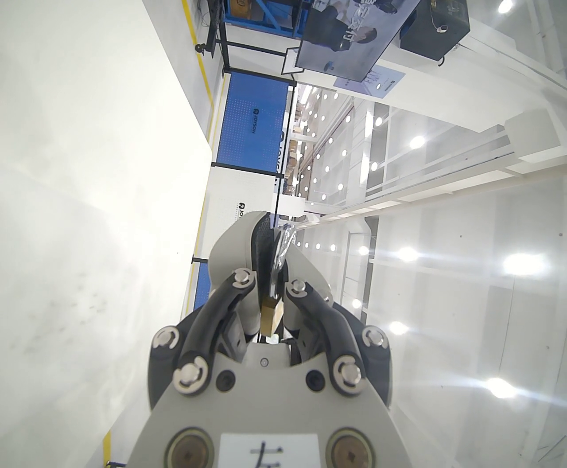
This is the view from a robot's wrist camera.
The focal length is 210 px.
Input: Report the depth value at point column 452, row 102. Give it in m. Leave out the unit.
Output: 2.93
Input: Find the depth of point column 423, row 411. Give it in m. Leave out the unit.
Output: 6.08
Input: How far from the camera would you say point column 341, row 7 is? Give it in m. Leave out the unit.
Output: 1.61
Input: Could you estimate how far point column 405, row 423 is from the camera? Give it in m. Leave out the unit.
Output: 6.52
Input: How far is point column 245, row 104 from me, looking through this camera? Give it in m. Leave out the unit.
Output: 3.06
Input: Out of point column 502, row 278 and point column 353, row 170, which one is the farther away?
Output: point column 353, row 170
